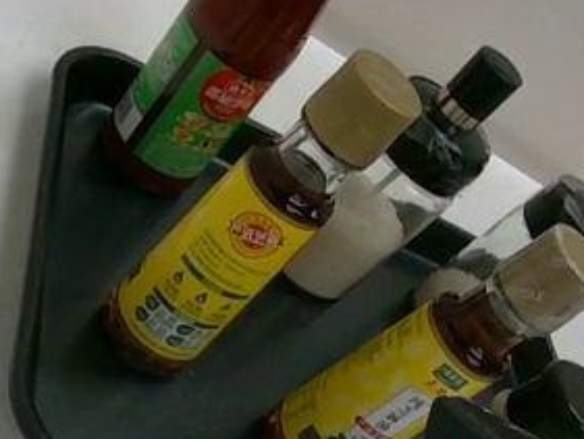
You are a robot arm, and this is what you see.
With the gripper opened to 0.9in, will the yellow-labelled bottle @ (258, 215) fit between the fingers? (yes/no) No.
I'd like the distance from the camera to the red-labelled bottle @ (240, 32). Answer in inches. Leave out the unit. 13.1
